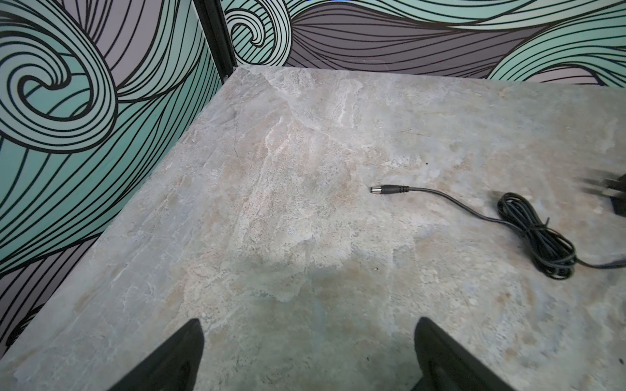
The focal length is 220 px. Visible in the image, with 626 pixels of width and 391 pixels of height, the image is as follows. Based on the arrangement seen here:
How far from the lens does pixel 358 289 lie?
17.0cm

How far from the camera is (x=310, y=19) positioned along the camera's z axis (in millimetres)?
352

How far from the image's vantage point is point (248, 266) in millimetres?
185

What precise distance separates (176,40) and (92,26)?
0.114 m

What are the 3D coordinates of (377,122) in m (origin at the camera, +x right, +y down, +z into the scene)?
(0.090, -0.096, 0.285)

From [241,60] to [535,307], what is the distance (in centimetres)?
51.2

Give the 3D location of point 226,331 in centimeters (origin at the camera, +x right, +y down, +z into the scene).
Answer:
(-5.9, 8.8, 15.8)

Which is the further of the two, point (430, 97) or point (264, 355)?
point (430, 97)

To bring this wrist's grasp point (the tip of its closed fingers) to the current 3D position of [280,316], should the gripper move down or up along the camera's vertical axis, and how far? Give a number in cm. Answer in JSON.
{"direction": "down", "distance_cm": 2.8}

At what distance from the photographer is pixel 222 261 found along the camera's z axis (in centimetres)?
18.9

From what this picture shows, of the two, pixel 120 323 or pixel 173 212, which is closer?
pixel 120 323

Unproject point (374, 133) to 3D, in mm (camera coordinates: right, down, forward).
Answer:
(82, -78, 272)

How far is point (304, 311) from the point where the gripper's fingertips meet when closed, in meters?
0.074

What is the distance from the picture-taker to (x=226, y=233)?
0.204 meters

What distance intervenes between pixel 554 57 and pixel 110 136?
602 mm

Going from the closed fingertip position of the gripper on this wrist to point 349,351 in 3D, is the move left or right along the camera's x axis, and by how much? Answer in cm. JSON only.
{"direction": "right", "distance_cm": 2.9}

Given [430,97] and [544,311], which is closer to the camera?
[544,311]

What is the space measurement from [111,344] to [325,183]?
0.209m

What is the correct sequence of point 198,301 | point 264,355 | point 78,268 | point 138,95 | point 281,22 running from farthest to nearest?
point 281,22, point 138,95, point 78,268, point 198,301, point 264,355

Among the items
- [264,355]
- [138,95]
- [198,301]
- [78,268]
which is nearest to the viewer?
[264,355]

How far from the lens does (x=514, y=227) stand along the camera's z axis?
0.187m

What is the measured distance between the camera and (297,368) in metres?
0.144

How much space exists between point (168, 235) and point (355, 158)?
8.09 inches

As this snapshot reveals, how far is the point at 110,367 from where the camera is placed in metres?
0.149

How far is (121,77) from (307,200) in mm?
263

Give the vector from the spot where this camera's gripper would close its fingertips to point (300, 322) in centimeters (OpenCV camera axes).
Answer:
(-0.5, 3.1, 6.5)

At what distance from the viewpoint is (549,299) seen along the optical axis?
159mm
